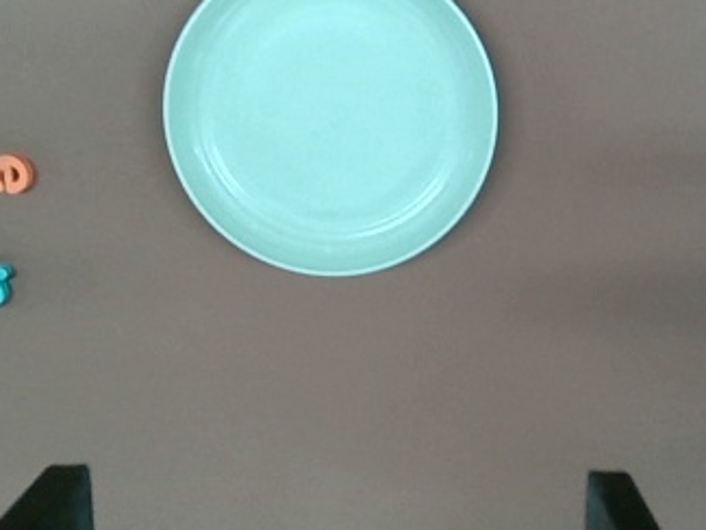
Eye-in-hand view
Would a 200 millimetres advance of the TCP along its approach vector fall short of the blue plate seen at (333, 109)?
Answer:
Yes
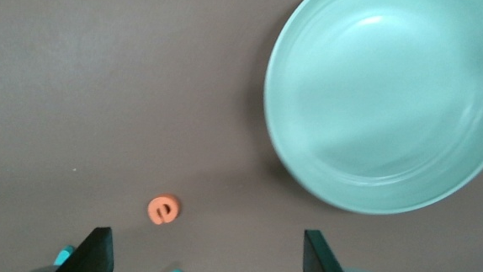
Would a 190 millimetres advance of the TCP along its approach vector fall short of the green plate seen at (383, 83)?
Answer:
No
